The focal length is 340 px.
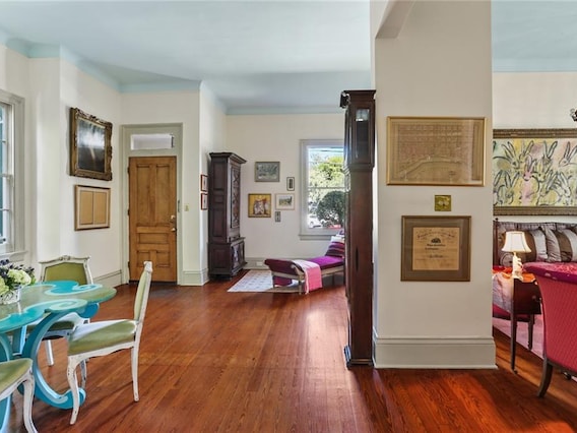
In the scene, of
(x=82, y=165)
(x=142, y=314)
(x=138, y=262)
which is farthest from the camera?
(x=138, y=262)

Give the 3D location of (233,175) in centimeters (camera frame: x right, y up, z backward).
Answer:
(-104, 78, -649)

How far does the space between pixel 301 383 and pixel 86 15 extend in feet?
14.1

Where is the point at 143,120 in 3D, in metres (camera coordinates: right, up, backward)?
(-2.41, 1.60, -5.80)

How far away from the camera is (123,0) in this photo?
350cm

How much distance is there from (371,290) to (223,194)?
3971mm

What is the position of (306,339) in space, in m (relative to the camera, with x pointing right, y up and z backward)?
(0.18, -1.21, -3.34)

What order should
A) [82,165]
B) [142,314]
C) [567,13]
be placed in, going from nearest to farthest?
[142,314] < [567,13] < [82,165]

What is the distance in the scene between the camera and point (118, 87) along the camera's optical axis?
5.75 m

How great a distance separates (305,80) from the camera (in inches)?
221

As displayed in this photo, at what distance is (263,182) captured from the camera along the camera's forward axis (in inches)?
283

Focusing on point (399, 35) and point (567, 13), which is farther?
point (567, 13)

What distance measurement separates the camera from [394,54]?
273 centimetres

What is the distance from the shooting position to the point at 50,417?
85.0 inches

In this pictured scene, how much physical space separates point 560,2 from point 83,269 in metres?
5.39

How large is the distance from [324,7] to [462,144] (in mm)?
2053

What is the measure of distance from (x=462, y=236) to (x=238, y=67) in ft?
13.2

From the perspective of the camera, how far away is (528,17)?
376 centimetres

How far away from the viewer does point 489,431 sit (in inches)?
75.3

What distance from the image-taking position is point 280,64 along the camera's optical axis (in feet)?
16.3

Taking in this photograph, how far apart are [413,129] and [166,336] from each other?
3.04 m
